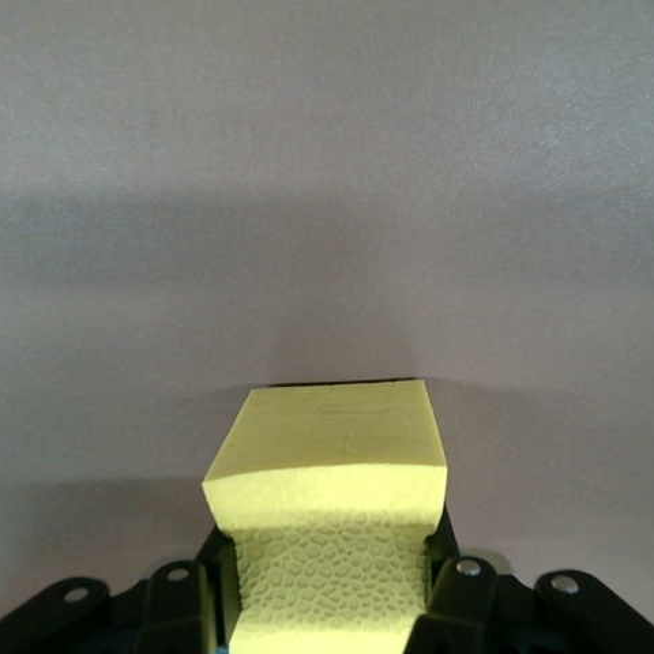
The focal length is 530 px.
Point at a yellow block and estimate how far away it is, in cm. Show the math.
Location: (323, 484)
Edge pixels: (218, 527), (439, 515)
Size in pixels = sqrt((439 - 218)^2 + (527 - 515)^2) = 221 px
Physical size ≈ 5.4 cm
Depth = focal length * physical size / size in pixels = 530 * 5.4 / 221 = 13.0 cm
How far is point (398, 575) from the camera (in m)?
0.129
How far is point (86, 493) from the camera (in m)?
0.201
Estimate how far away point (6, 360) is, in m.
0.188
